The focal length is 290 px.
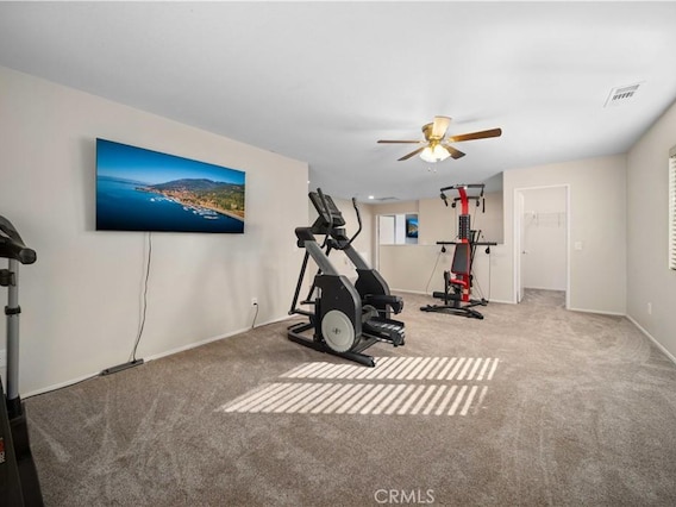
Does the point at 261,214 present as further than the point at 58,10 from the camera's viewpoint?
Yes

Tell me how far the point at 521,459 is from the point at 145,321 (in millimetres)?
3147

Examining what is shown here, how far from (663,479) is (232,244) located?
3.83 metres

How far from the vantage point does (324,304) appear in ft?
9.78

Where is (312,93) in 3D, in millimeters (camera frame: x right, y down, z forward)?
(-206, -1345, 2473)

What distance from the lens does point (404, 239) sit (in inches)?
402

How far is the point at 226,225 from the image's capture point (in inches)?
137

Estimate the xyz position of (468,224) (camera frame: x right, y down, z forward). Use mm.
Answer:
(2172, -486, 4729)

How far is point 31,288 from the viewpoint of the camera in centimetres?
229

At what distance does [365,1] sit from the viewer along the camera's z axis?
1514 millimetres

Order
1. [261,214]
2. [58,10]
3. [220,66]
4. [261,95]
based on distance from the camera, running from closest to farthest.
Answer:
[58,10] → [220,66] → [261,95] → [261,214]

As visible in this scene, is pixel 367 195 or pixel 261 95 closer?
pixel 261 95

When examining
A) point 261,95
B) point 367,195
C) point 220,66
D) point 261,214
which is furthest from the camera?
point 367,195

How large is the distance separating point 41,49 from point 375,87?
7.34ft

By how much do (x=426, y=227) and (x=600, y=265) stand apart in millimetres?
4277

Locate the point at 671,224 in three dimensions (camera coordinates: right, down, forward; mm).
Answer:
(3114, -273, 2546)

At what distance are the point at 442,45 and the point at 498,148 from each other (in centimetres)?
243

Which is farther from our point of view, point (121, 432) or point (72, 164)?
point (72, 164)

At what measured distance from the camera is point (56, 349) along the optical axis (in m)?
2.40

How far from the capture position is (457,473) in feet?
4.56

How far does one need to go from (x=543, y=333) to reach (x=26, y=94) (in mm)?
5327

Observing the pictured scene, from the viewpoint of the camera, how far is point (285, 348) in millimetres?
3169

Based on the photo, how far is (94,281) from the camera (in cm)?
259
